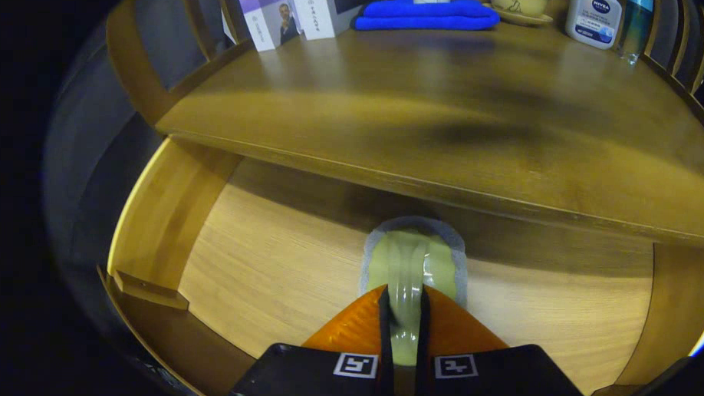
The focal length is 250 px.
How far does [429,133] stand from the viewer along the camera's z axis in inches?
3.90

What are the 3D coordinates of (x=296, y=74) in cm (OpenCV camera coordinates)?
(-4.6, -10.2, 16.2)

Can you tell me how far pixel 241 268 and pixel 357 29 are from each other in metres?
0.281

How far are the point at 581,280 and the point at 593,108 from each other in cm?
16.4

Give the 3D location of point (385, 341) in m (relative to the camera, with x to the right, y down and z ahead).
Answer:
(0.009, 0.064, 0.083)

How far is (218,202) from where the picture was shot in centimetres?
26.3

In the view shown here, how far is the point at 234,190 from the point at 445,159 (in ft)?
0.806

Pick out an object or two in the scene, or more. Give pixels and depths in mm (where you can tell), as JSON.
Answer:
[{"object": "pulled-out drawer", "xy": [275, 263], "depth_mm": 212}, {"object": "countertop", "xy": [468, 125], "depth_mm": 96}, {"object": "folded blue cloth", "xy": [427, 13], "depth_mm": 157}, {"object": "saucer", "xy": [525, 21], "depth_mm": 149}, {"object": "pale green pouch", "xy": [413, 263]}, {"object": "small teal bottle", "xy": [634, 21]}]

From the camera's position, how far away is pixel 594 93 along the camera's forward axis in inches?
3.48

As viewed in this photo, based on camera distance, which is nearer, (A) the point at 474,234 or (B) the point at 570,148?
(B) the point at 570,148

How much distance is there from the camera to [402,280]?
0.135 metres

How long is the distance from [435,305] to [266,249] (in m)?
0.165

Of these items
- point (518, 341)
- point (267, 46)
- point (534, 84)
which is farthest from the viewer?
point (267, 46)

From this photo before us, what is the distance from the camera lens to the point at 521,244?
169mm

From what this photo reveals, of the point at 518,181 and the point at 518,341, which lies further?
the point at 518,341

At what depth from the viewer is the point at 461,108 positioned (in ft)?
0.338

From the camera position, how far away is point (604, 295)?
11.8cm

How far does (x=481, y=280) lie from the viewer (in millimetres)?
163
